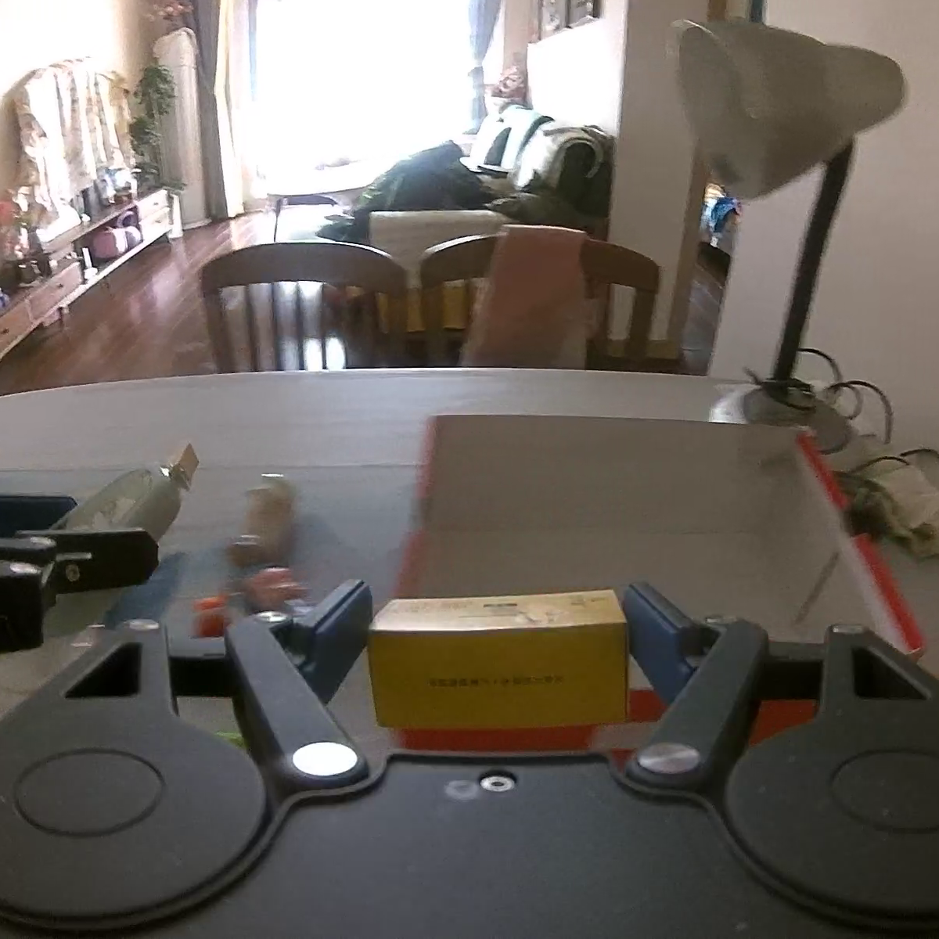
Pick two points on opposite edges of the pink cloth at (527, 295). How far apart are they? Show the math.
Actual span ≈ 18.4 cm
Opposite edges: (480, 295), (584, 297)
Span in the image = sqrt((584 - 480)^2 + (297 - 295)^2) = 104 px
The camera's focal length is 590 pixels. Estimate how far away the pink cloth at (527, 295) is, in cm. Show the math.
Depth = focal length * actual span / span in the image = 590 * 18.4 / 104 = 104.4 cm
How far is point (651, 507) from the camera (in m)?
0.41
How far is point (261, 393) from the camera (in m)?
0.59
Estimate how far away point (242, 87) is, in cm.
363.1
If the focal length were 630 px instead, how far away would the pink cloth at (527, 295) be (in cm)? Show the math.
Depth = focal length * actual span / span in the image = 630 * 18.4 / 104 = 111.5 cm
